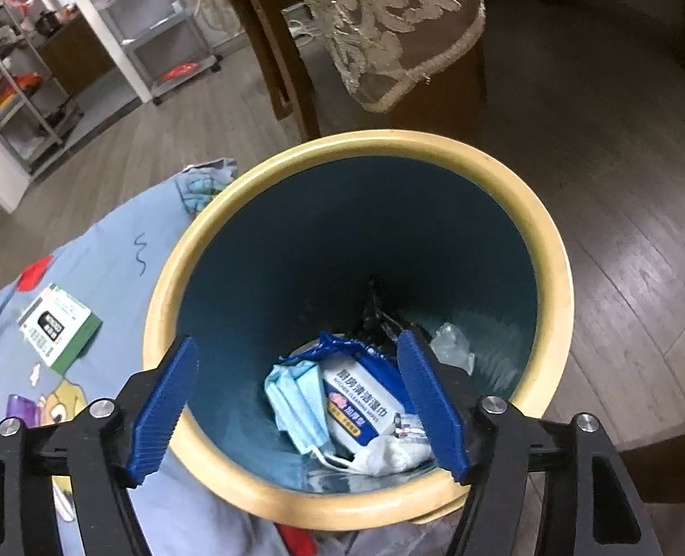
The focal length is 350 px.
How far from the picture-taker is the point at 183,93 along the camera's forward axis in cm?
122.3

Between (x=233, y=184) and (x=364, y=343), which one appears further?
(x=364, y=343)

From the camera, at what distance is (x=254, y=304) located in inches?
11.96

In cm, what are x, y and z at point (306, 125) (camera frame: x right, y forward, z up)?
(-5.8, 54.8, 25.6)

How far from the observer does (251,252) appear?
0.284 metres

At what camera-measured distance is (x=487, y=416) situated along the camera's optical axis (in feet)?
0.243

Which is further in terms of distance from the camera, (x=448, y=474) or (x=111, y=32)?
(x=111, y=32)

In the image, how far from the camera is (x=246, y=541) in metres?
0.161

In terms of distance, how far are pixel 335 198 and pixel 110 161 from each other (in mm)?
1262

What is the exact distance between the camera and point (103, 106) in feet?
5.707

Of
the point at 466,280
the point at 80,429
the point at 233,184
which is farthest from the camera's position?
the point at 466,280

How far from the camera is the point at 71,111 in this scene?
5.908ft

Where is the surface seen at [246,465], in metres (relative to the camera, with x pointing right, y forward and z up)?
(-0.048, 0.165, -0.103)

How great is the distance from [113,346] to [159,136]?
106.3cm

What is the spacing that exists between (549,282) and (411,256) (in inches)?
7.00

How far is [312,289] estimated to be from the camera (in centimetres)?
35.1

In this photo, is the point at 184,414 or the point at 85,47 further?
the point at 85,47

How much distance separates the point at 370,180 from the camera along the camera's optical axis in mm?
271

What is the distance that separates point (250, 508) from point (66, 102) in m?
2.990

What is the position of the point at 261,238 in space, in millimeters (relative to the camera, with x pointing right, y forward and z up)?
(-67, 284, 33)

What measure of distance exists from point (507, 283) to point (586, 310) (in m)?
0.266

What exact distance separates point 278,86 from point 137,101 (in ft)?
3.975

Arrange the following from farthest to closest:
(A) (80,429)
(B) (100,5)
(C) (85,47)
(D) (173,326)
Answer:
(C) (85,47)
(B) (100,5)
(D) (173,326)
(A) (80,429)
